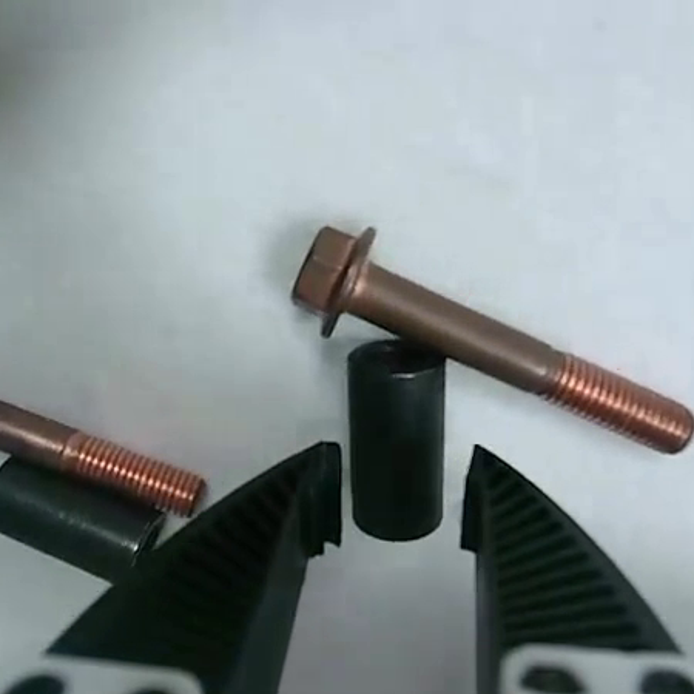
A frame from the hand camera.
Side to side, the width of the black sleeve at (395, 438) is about two centimetres.
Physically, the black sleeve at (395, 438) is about four centimetres in length.
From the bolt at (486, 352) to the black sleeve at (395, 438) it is two centimetres.
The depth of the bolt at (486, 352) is twelve centimetres.
